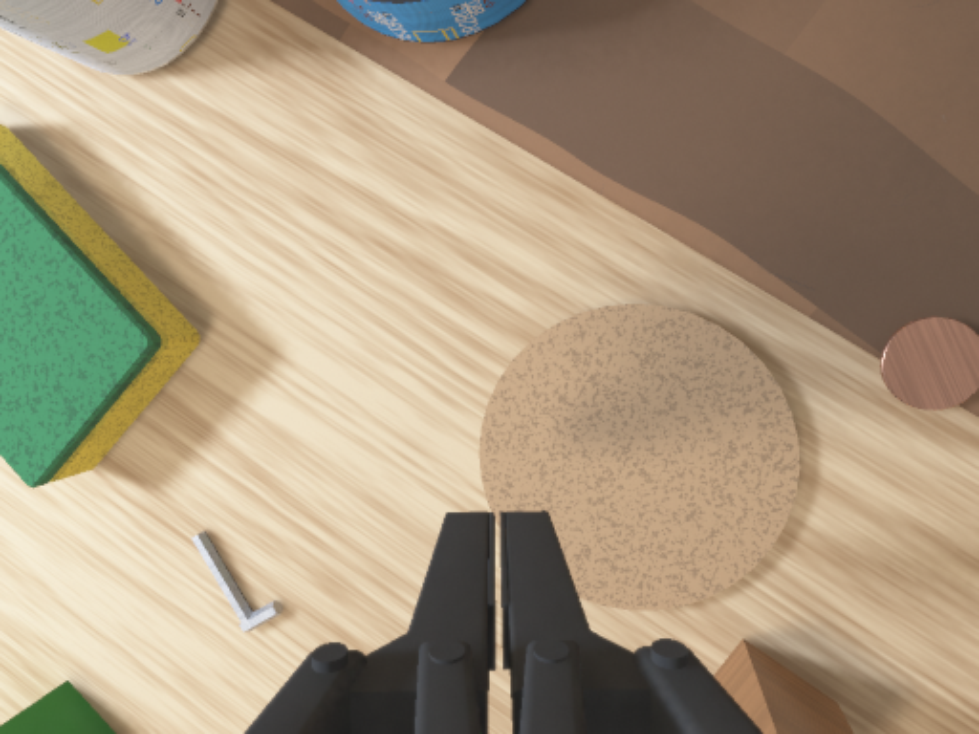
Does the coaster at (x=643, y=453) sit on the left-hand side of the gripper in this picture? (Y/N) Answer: N
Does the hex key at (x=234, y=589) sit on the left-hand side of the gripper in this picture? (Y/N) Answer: Y
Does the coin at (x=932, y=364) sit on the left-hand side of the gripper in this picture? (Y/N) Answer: N
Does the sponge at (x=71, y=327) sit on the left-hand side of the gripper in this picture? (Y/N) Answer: Y
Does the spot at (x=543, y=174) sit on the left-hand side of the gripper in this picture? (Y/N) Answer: N
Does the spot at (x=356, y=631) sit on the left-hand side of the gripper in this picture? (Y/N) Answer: Y
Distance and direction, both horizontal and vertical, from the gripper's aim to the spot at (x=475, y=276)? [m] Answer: left 0.007, up 0.058
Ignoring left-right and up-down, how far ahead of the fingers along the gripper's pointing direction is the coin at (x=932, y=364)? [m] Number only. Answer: 0.039
